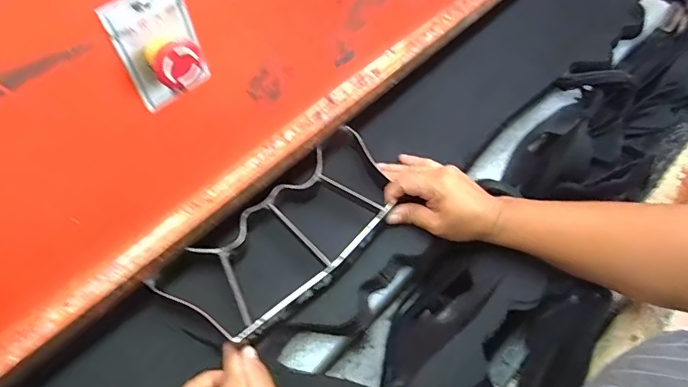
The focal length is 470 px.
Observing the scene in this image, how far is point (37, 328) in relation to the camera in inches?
15.95

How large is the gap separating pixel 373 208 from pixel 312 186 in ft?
0.258

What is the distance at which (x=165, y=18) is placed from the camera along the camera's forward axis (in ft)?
1.128

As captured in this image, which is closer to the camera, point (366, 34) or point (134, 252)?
point (134, 252)

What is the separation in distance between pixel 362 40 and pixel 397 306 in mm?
312

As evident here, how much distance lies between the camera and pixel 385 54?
59.9cm

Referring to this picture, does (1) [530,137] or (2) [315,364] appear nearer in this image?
(2) [315,364]

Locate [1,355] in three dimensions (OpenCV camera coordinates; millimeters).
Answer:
(-289, 137, 394)

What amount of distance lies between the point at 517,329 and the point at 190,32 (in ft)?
1.415

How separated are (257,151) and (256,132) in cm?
2.8

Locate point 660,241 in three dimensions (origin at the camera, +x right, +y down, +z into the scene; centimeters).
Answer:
(27.7, 4.2, 40.8)

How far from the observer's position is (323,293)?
48.4 cm

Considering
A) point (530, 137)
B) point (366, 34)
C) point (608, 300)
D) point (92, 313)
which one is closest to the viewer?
point (92, 313)

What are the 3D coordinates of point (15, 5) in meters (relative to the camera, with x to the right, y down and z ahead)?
(-0.190, -0.109, 0.271)

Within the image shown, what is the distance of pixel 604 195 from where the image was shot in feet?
1.829

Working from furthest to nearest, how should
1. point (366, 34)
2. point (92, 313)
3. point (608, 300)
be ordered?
point (366, 34) → point (608, 300) → point (92, 313)

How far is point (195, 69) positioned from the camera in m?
0.359

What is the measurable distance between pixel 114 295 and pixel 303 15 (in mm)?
320

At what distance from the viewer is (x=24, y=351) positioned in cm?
39.6

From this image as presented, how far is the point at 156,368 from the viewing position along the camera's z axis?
1.459ft

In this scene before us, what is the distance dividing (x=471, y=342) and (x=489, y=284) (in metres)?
0.070

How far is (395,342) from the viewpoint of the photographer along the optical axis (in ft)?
1.570

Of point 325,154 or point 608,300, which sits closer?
point 608,300
